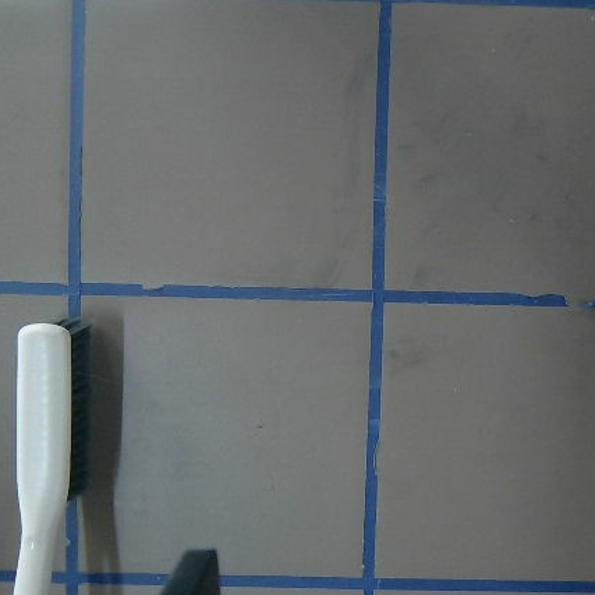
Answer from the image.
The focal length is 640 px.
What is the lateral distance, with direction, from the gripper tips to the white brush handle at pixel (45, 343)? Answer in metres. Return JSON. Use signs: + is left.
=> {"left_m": 0.244}
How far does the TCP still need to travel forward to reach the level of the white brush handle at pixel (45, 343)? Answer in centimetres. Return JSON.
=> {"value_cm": 30.9}
